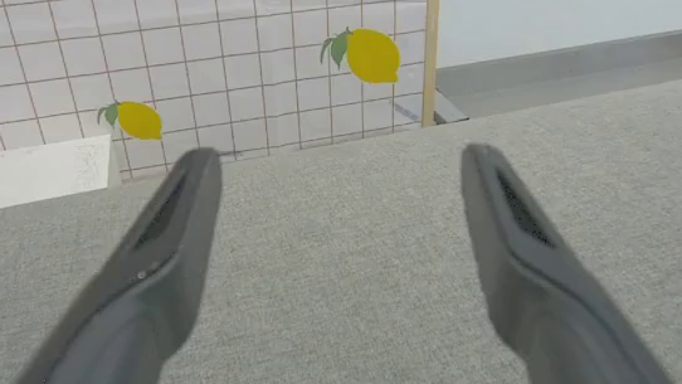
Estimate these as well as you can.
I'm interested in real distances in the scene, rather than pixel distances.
If I drew a straight line from the spot at pixel x=542, y=285 to the spot at pixel x=330, y=131, how long would it be? Roughly is fine. Write numbers in words. eighty-six centimetres
If I drew a straight line from the spot at pixel x=600, y=71 to the spot at pixel x=597, y=348, how long would it be? Roughly is fine. Write numbers in words. one hundred thirty-two centimetres
If I drew a straight line from the spot at pixel x=350, y=136 to the spot at pixel x=210, y=330, how long would it be? Roughly is fine. Write numbers in words. seventy-three centimetres
Depth reading at the spot at pixel x=600, y=71? Roughly is fine. Write numbers in words. one hundred twenty-six centimetres
What's nearer the camera in this picture, the spot at pixel x=350, y=136 or the spot at pixel x=210, y=330? the spot at pixel x=210, y=330
Estimate how far from the lens the spot at pixel x=171, y=71 is. Roughly is fine. Write numbers in words. eighty centimetres
Tell me the distance from the viewpoint to the spot at pixel x=597, y=348. Roughly is fine. Write numbers in words. seven centimetres
